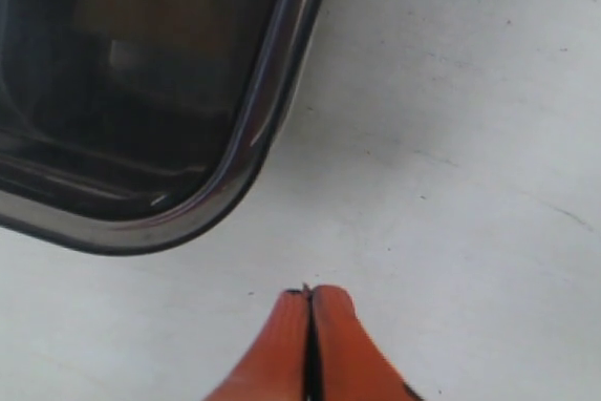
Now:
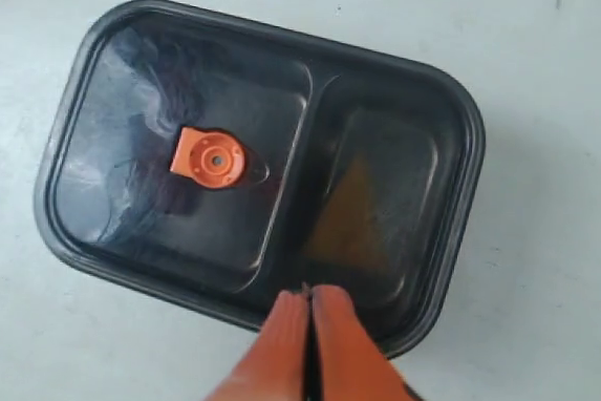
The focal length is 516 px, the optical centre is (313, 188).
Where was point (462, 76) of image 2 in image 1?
out of view
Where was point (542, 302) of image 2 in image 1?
[535, 50]
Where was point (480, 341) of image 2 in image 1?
[433, 122]
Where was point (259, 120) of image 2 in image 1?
out of view
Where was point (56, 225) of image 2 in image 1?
out of view
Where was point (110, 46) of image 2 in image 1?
out of view
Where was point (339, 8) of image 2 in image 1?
out of view
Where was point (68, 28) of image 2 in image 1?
out of view
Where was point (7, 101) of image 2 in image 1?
out of view
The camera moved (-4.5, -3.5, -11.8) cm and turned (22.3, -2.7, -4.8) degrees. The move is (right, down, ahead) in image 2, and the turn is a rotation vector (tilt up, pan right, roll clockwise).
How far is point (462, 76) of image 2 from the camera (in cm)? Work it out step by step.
Same point in image 1: out of view, so can't triangulate
Depth: about 32.0 cm
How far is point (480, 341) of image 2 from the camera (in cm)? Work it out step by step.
Same point in image 1: (433, 122)
Lens distortion: small
Corrected for the turn = (433, 122) rotated by (-22.3, 2.7, 4.8) degrees = (460, 339)
Parallax in x = 460 - 480 = -20 px
Pixels from centre = 460 - 313 = 147 px
Depth = (focal length * move right - pixels from centre * move ahead) / parallax = (516 * (-4.5) - 147 * (-11.8)) / (-20) = (-2322 - (-1734.6)) / (-20) = -587.4 / (-20) = 29.4 cm
